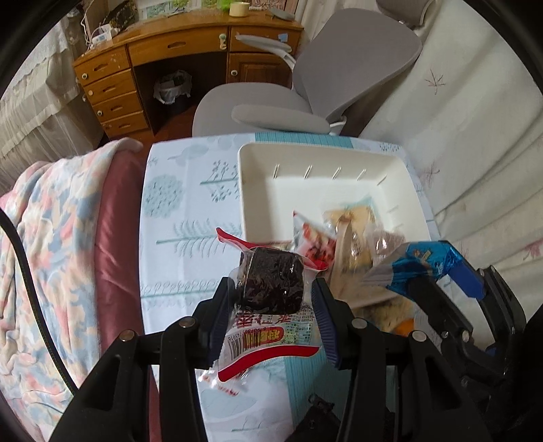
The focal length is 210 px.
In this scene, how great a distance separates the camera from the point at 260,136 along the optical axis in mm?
400

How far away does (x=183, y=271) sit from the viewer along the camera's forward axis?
296 millimetres

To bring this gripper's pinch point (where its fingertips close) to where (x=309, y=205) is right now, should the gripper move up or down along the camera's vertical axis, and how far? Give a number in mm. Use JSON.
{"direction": "up", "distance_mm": 79}

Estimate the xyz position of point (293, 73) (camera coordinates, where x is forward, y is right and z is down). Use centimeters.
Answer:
(69.5, 9.9, -66.2)

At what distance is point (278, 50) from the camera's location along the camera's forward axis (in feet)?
2.053

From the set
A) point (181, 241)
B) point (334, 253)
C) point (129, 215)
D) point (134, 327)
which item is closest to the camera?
point (334, 253)

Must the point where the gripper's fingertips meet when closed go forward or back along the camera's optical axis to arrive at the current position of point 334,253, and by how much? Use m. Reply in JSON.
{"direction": "forward", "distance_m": 0.144}

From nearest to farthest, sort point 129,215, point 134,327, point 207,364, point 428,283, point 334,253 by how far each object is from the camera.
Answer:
1. point 207,364
2. point 428,283
3. point 334,253
4. point 134,327
5. point 129,215

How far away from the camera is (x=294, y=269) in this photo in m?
0.117

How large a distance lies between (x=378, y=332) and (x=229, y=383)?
0.928 feet

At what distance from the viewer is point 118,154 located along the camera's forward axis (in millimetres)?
482

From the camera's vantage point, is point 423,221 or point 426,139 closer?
point 423,221

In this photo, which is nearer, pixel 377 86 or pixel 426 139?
pixel 377 86

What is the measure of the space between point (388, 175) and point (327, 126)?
0.184 m

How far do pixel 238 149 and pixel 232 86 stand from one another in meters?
0.578

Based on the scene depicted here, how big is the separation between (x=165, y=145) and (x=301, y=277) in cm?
39.2

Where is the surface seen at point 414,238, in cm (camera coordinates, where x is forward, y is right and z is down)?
(32.3, 27.0, 1.4)

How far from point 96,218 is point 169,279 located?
328mm

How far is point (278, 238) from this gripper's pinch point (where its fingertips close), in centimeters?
20.5

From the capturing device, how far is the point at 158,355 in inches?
2.49

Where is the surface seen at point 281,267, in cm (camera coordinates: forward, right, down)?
(11.6, 0.6, 2.1)

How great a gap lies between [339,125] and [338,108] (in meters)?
0.075

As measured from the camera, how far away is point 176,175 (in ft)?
1.129

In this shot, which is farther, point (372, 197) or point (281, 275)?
point (372, 197)

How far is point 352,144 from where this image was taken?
0.441 meters

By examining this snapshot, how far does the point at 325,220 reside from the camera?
346 millimetres

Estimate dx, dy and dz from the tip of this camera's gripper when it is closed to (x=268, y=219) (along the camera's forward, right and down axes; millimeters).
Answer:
(211, -2, -53)
